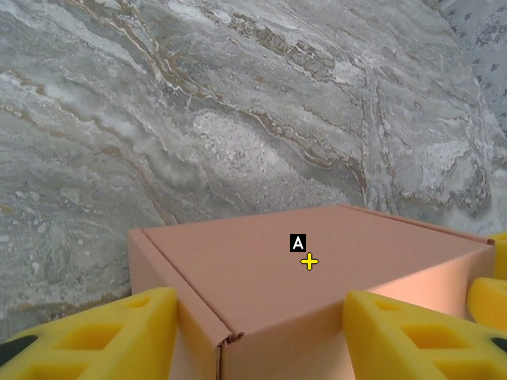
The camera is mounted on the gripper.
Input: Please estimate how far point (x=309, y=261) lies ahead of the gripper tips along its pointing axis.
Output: Around 0.029 meters.
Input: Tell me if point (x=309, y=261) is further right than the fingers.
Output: Yes.
